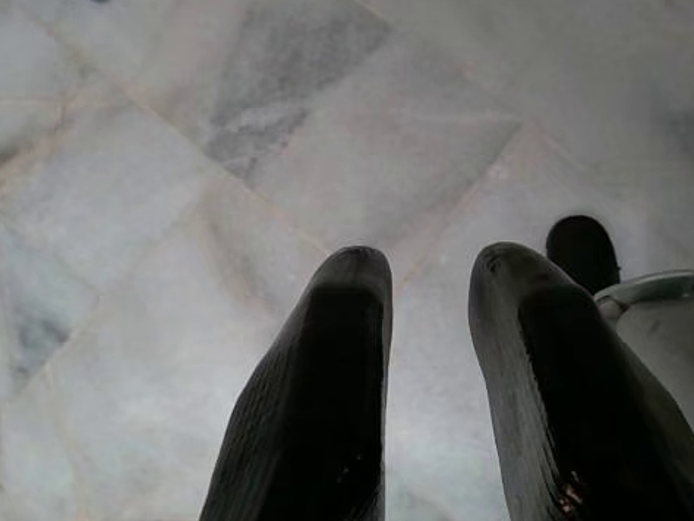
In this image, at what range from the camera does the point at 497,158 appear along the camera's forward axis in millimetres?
638

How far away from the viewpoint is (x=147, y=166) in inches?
30.39

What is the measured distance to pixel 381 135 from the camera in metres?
0.675

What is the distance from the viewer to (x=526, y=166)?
2.066 ft

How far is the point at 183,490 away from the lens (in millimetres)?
783

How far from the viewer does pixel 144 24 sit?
77.2cm

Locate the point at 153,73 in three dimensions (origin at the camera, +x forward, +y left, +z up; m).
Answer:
(0.767, 0.250, 0.242)

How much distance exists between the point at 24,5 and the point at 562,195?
78.1 cm

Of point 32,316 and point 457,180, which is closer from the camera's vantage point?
point 457,180

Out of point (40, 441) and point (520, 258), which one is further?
point (40, 441)

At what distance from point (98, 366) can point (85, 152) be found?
0.284m

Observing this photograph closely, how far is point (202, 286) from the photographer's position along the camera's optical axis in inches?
29.72

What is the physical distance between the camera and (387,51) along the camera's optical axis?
0.668 metres

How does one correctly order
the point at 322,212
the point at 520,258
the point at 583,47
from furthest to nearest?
the point at 322,212, the point at 583,47, the point at 520,258

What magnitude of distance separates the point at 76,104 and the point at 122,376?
369mm

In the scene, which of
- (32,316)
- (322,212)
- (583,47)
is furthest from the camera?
(32,316)

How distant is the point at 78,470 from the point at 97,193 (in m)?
0.371

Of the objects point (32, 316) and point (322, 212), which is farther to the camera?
point (32, 316)

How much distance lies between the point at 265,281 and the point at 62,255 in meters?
0.301

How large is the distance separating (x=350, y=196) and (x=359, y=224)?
0.034 m

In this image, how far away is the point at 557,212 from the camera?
2.046 ft

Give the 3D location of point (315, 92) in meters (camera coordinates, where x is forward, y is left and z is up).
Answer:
(0.697, 0.037, 0.200)

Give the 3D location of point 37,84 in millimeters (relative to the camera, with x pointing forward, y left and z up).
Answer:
(833, 429, 246)
